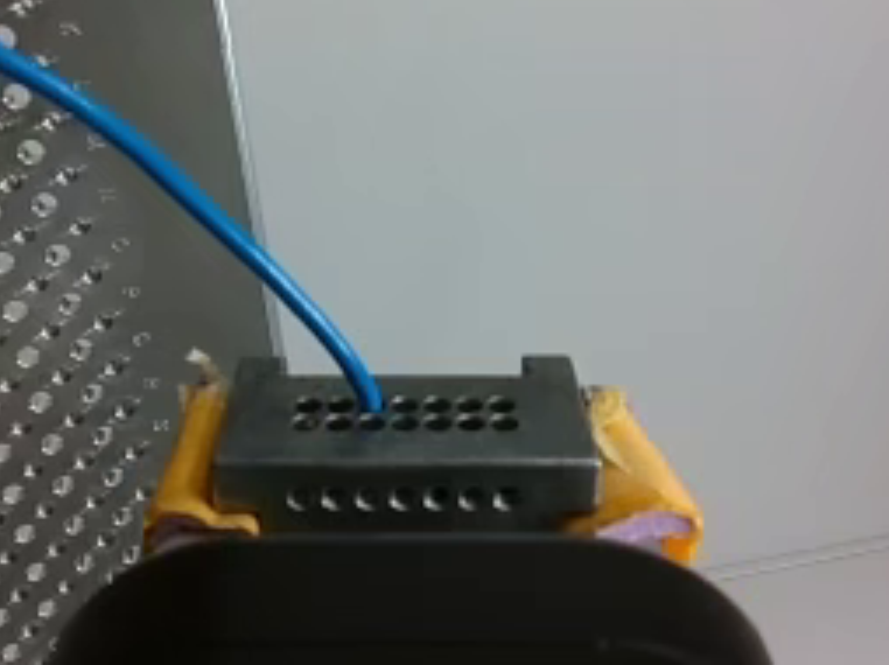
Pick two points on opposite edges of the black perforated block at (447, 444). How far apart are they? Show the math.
Real span ~ 4.0 cm
Edges: (218, 444), (589, 444)
Span in the image = 589 - 218 = 371 px
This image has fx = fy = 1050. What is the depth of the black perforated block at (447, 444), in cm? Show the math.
Distance = focal length * real span / span in the image = 1050 * 4.0 / 371 = 11.3 cm
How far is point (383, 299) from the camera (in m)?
1.051
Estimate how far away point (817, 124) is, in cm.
113.3
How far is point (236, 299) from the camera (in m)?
0.409
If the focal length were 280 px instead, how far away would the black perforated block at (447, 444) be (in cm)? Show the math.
Distance = focal length * real span / span in the image = 280 * 4.0 / 371 = 3.0 cm
